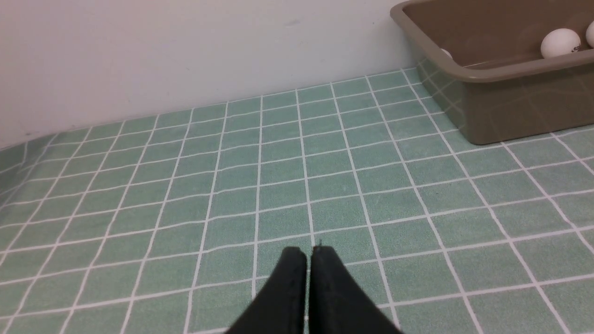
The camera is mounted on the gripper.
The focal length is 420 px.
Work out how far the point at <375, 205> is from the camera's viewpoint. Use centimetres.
36.2 cm.
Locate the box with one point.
<511, 106>
